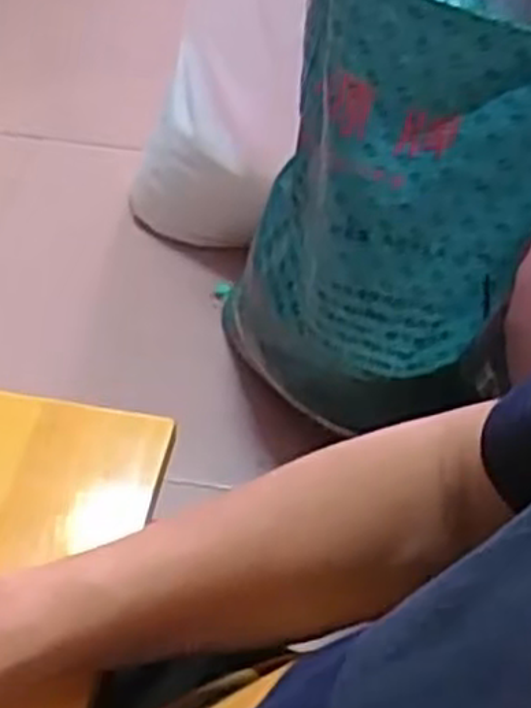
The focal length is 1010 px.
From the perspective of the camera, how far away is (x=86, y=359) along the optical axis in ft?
4.225

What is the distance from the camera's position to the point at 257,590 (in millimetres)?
430

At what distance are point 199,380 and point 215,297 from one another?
109 mm

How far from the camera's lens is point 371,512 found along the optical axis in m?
0.435

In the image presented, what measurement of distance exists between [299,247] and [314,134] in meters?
0.120

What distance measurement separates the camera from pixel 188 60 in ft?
3.957

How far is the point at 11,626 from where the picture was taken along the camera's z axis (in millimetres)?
422

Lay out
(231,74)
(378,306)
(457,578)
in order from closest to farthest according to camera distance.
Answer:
(457,578), (378,306), (231,74)

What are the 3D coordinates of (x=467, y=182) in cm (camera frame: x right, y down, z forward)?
(16.0, -13.6, 79.9)

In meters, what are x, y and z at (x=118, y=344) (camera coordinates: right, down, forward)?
(-0.189, -0.012, 1.296)

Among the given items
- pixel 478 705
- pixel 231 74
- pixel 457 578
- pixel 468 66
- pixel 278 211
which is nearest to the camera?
pixel 478 705

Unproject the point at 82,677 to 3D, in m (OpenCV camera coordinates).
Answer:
(-0.079, 0.139, 0.435)

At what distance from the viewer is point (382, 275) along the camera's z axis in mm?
880

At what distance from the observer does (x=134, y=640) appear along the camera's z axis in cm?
42.5

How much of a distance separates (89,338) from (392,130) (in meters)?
0.640

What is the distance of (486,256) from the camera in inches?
33.40

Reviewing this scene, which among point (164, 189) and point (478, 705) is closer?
point (478, 705)

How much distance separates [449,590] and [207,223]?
1.099m

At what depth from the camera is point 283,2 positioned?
3.652ft

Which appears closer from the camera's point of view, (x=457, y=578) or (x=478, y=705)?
(x=478, y=705)

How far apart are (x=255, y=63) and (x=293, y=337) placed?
14.85 inches

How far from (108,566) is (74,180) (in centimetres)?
124.5

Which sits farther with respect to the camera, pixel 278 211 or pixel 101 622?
pixel 278 211
